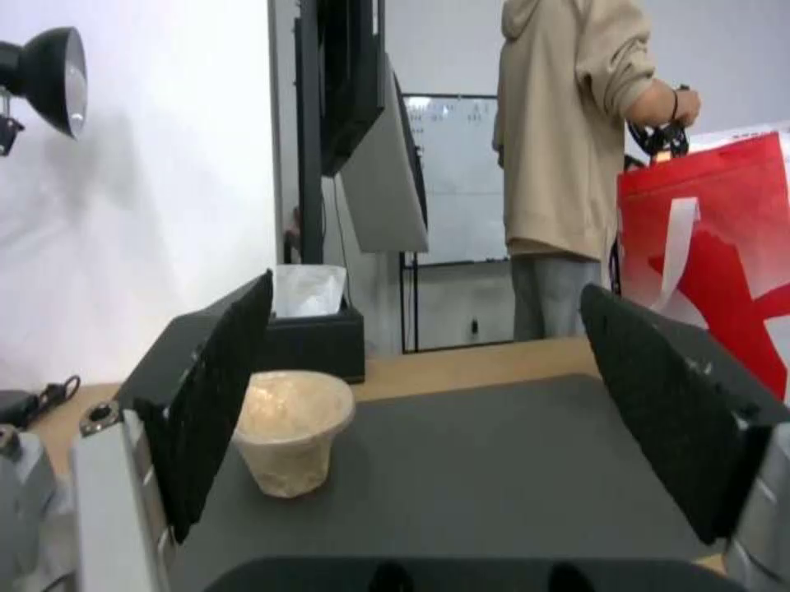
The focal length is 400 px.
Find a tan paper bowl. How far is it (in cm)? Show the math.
Pixel: (295, 412)
Edge pixels: (272, 495), (309, 373)
Size in pixels = sqrt((309 - 272)^2 + (495 - 373)^2) = 127 px
True size ≈ 14.7 cm
Distance = focal length * true size / size in pixels = 400 * 14.7 / 127 = 46.3 cm
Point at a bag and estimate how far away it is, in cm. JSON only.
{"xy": [706, 215], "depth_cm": 48.1}
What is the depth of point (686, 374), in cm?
8.6
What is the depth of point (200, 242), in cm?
81.9
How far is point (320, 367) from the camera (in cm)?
72.2
